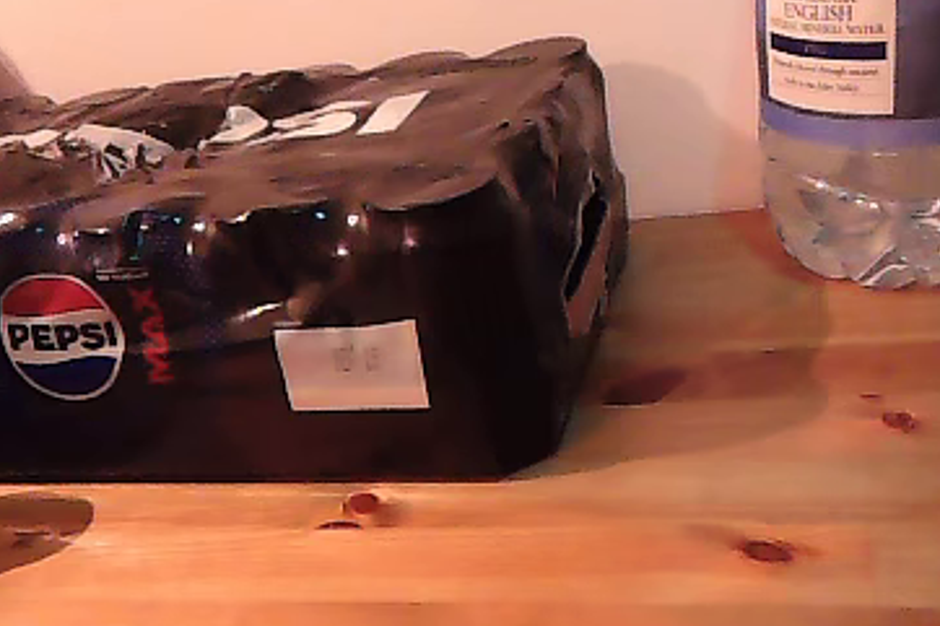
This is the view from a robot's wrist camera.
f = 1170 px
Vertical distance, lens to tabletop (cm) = 25.0
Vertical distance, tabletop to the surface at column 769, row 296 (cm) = 0.0
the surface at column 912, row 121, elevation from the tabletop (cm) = 8.5
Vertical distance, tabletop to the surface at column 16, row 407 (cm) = 4.1
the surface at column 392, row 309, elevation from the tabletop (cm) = 7.8
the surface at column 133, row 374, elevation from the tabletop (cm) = 5.5
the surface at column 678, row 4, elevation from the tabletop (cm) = 12.1
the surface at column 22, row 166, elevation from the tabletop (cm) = 12.8
